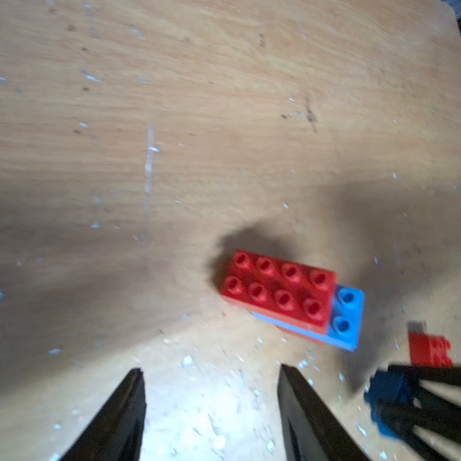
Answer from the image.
Along its longest axis, the red toy brick at pixel (284, 290) measures 0.06 m.
Along the camera's viewing axis, the red toy brick at pixel (284, 290) is 0.15 m out.
